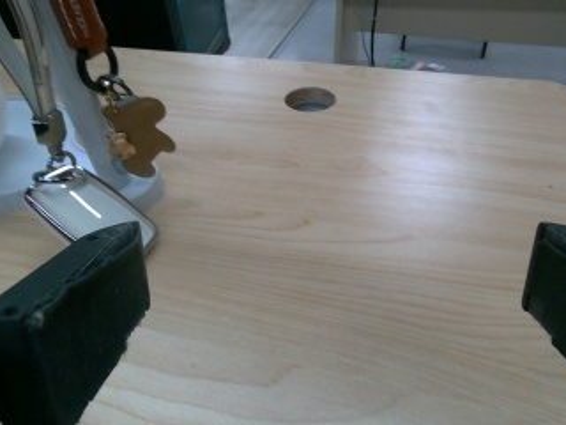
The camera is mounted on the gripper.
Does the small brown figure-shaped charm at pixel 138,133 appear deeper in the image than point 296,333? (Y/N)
Y
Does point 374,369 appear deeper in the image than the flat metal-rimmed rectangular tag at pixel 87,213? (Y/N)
N
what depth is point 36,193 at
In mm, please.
215 millimeters
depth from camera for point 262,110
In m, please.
0.359 meters
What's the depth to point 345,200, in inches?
10.4 inches
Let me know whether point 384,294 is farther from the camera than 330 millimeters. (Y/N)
N
